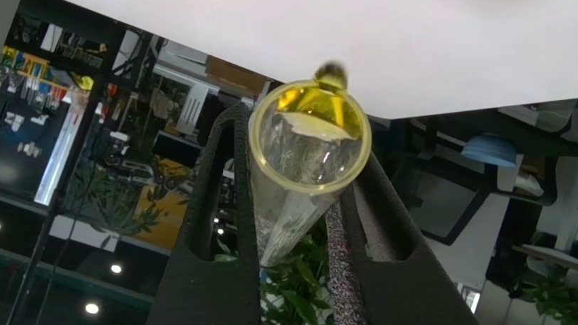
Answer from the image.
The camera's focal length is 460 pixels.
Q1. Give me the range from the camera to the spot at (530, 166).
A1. Close to 216.8 cm.

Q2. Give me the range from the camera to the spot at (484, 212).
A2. Close to 261.6 cm.

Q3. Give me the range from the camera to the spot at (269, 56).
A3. Close to 41.2 cm.

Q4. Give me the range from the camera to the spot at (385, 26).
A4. Close to 25.4 cm.

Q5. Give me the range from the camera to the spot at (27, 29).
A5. Close to 225.3 cm.

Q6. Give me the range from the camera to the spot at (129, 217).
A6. Close to 377.4 cm.

